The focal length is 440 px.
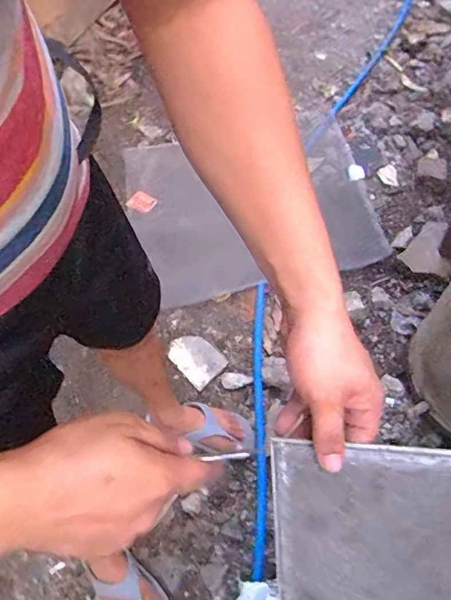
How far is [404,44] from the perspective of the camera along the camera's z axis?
1.76m

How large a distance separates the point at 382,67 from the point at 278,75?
1.67m

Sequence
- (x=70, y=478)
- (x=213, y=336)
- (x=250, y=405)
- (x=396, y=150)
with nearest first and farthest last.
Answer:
(x=70, y=478) → (x=250, y=405) → (x=213, y=336) → (x=396, y=150)

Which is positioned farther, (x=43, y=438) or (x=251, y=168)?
(x=251, y=168)

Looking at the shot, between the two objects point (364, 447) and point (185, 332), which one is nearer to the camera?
point (364, 447)

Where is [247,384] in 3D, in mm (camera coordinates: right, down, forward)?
(56, 215, 1126)

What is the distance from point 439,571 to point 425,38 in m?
1.95

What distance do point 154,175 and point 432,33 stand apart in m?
1.22

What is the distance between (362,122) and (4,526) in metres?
1.64

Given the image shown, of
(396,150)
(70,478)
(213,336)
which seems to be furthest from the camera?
(396,150)

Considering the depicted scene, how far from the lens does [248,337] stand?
1201 mm

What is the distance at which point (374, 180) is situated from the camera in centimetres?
144.2

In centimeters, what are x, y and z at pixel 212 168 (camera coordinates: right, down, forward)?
(-1.0, -9.5, 31.9)

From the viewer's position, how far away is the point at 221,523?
0.98 metres

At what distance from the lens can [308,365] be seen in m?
0.31

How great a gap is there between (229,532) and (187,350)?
450 millimetres

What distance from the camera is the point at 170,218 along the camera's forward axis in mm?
1540

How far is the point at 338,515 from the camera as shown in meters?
0.33

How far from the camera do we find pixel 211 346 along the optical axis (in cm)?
119.7

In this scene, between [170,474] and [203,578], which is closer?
[170,474]

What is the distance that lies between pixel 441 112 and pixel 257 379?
117.6 centimetres

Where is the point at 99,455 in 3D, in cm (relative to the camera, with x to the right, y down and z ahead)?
(-7.2, 8.9, 25.3)

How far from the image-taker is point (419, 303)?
1.18 m
